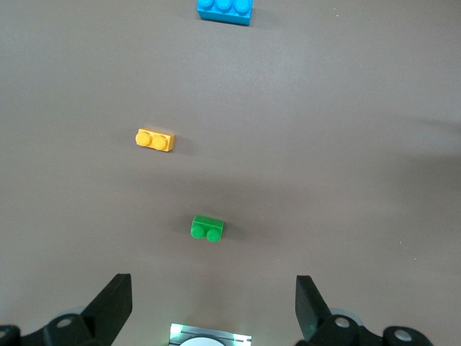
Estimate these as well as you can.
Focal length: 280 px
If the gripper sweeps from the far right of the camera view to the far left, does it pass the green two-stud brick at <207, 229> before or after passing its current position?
after
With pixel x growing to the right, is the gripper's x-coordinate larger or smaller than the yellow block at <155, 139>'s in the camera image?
larger
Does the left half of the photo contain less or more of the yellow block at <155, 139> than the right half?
more
